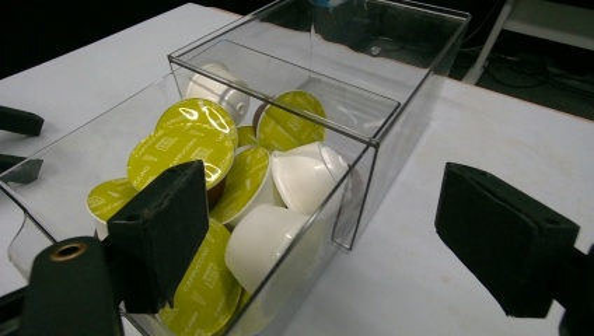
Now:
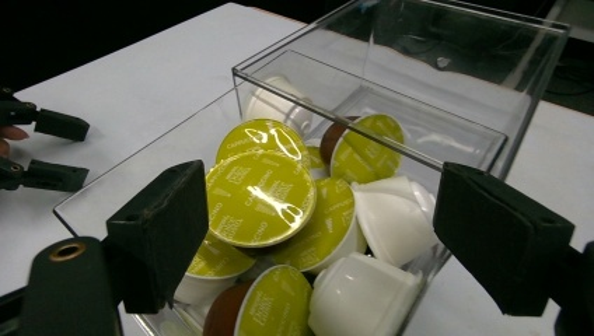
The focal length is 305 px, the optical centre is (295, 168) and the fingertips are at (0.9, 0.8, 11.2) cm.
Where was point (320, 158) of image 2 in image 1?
[252, 134]
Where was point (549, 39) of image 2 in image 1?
[454, 27]
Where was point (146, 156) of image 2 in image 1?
[85, 134]
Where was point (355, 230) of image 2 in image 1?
[271, 187]
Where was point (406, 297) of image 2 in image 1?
[295, 229]
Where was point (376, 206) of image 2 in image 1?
[289, 167]
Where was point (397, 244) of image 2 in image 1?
[306, 197]
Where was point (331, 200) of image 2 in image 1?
[252, 165]
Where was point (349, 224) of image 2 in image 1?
[262, 181]
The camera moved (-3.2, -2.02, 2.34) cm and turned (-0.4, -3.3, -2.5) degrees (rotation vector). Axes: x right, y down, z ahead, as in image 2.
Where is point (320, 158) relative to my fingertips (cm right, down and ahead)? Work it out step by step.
Match in image 1: (252, 134)
Lens distortion: small
Corrected for the turn = (252, 134) rotated by (0.4, 3.3, 2.5) degrees = (271, 131)
Shift in x = 271 - 320 = -49 px
Pixels from centre = 271 - 295 = -24 px
Depth = (focal length × move right - pixels from centre × move ahead) / shift = (305 × (-3.2) - (-24) × 2.34) / (-49) = (-976 - (-56.16)) / (-49) = -919.84 / (-49) = 18.8 cm
Right of the camera = (x - centre x) × depth / focal length = (320 - 295) × 18.8 / 305 = 1.5 cm
Down from the camera = (y - centre y) × depth / focal length = (158 - 168) × 18.8 / 305 = -0.6 cm
Offset = (right, down, depth) - fingertips = (1.5, -0.6, 18.8) - (0.9, 0.8, 11.2) = (0.6, -1.4, 7.6) cm
Between the fingers? no
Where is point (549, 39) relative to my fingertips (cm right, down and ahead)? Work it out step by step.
Match in image 1: (454, 27)
Lens distortion: small
Corrected for the turn = (454, 27) rotated by (0.4, 3.3, 2.5) degrees = (484, 27)
Shift in x = 484 - 549 = -65 px
Pixels from centre = 484 - 295 = 189 px
Depth = (focal length × move right - pixels from centre × move ahead) / shift = (305 × (-3.2) - 189 × 2.34) / (-65) = (-976 - 442.26) / (-65) = -1418.26 / (-65) = 21.8 cm
Right of the camera ≈ 18.3 cm
Down from the camera ≈ -9.3 cm
Offset = (right, down, depth) - fingertips = (18.3, -9.3, 21.8) - (0.9, 0.8, 11.2) = (17.4, -10.1, 10.6) cm
Between the fingers? no
